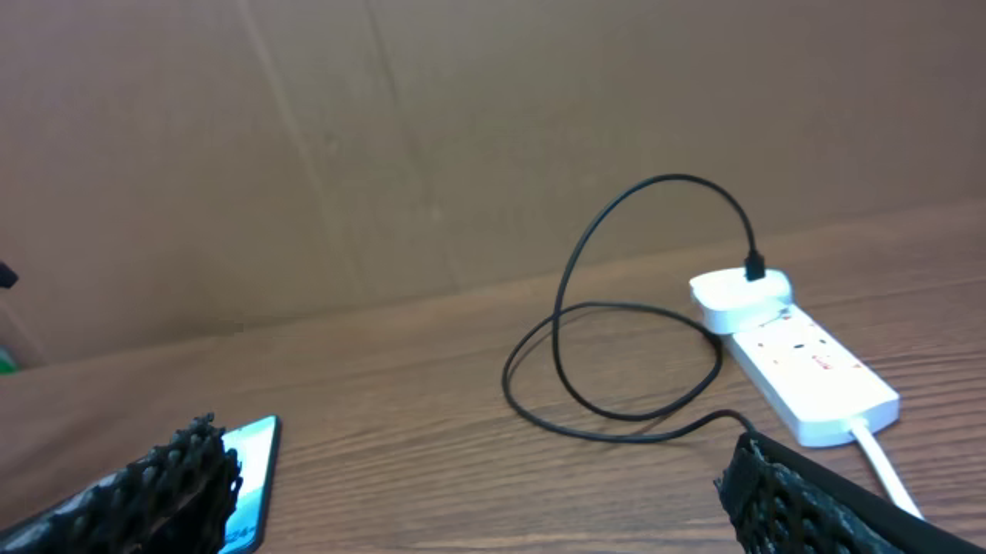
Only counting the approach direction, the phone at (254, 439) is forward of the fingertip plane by 28.6 centimetres.
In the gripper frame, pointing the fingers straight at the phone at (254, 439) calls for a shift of 22.1 centimetres left and 26.2 centimetres down.
